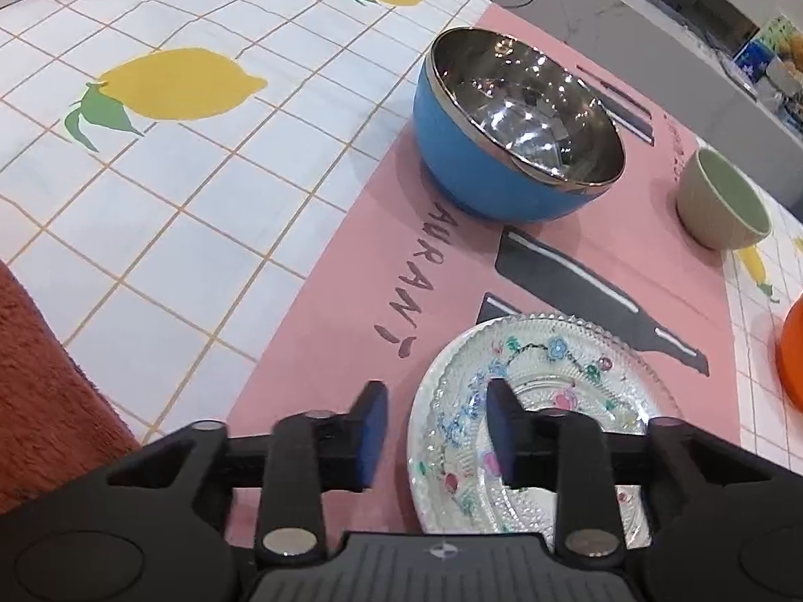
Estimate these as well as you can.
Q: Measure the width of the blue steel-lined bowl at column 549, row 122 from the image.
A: 108 mm
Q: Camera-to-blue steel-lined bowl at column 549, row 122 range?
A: 305 mm
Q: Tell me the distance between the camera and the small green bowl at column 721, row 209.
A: 357 mm
